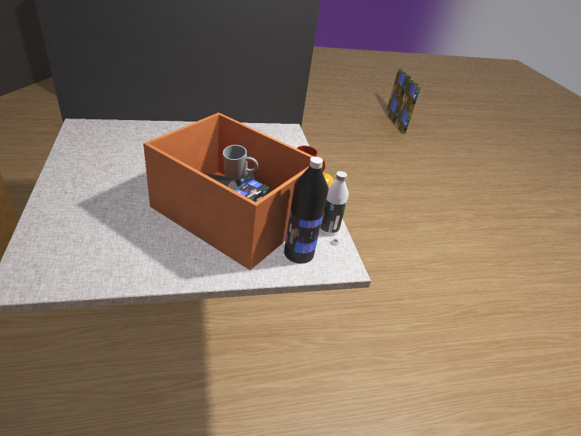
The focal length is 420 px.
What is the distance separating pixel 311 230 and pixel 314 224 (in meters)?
0.020

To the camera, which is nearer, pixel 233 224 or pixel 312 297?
pixel 233 224

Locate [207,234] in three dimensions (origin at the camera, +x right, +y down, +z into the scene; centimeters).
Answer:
(-23.2, 4.6, 117.4)

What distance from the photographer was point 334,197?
1198 millimetres

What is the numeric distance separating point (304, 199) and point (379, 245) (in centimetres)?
161.6

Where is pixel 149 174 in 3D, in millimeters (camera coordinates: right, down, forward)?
(-405, -125, 1206)

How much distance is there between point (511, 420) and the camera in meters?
1.776

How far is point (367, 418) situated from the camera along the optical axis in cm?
170.4

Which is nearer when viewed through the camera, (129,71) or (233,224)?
(233,224)

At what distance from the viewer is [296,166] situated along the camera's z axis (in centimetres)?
125.7

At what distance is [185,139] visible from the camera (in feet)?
4.169

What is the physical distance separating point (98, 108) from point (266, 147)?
79.4 centimetres

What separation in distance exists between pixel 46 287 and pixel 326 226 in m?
0.757

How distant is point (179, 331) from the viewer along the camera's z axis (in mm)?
1912

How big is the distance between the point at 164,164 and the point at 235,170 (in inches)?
8.31

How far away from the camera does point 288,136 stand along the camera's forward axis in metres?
1.760

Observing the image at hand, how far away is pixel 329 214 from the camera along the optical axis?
1.237 meters

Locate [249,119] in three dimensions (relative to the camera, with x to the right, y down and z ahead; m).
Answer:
(-0.175, -0.421, 1.801)

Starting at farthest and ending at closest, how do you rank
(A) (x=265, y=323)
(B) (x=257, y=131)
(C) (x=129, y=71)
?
(A) (x=265, y=323)
(C) (x=129, y=71)
(B) (x=257, y=131)

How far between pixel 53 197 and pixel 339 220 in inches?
34.05

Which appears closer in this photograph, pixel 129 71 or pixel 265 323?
pixel 129 71

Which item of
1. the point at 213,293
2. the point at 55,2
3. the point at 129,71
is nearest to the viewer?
the point at 213,293

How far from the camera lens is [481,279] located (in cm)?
243.7
